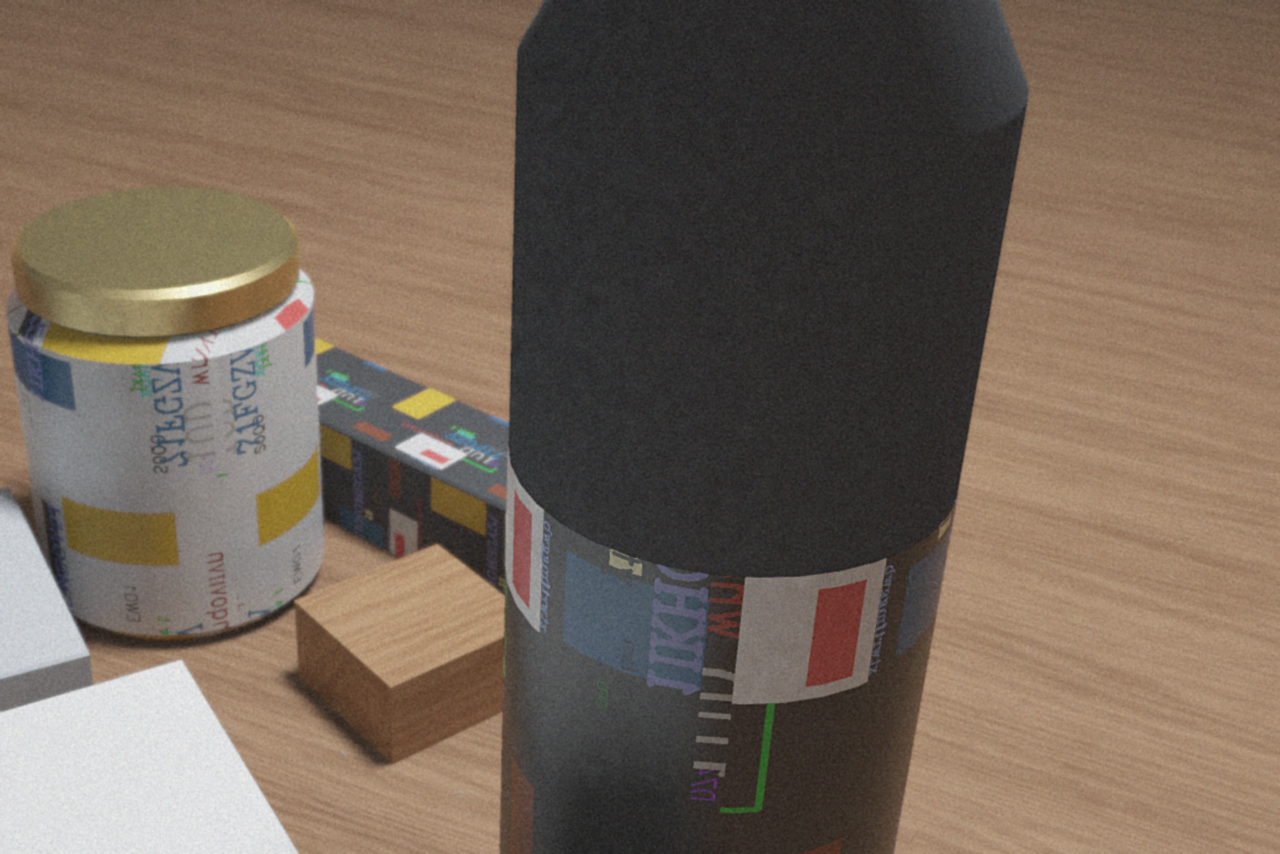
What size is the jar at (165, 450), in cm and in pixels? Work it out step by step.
Actual size ≈ 14.0 cm
Endpoints: (154, 187), (174, 638)
Size in pixels = √((174 - 154)² + (638 - 187)²) = 451 px
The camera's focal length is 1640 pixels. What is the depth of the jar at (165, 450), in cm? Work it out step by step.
Distance = focal length · actual size / size in pixels = 1640 · 14.0 / 451 = 50.9 cm
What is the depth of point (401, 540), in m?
0.55
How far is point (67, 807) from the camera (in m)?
0.35
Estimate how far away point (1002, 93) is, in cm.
26.2
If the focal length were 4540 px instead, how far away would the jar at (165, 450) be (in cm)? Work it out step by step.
Distance = focal length · actual size / size in pixels = 4540 · 14.0 / 451 = 140.9 cm
